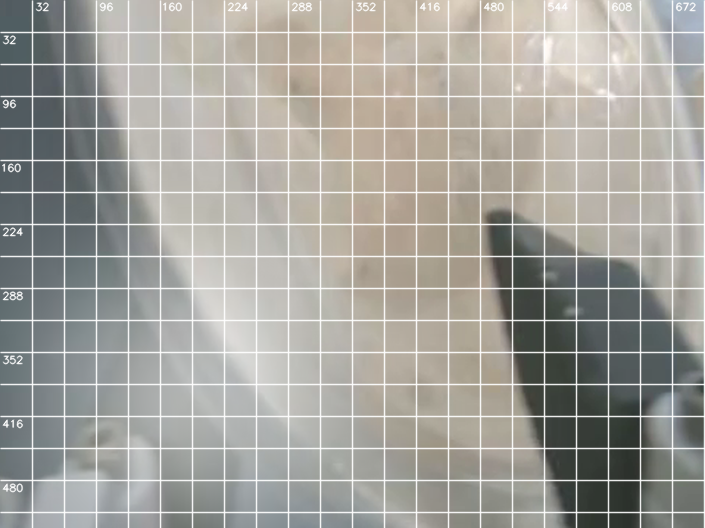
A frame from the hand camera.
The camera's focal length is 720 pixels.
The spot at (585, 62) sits 20.5cm from the camera.
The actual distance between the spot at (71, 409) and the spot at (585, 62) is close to 15.3cm.
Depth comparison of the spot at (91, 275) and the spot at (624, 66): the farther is the spot at (624, 66).
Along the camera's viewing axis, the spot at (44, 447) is 12.8cm out.
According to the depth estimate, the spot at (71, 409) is 13.3cm from the camera.
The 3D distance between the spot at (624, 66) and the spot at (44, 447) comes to 17.0cm.
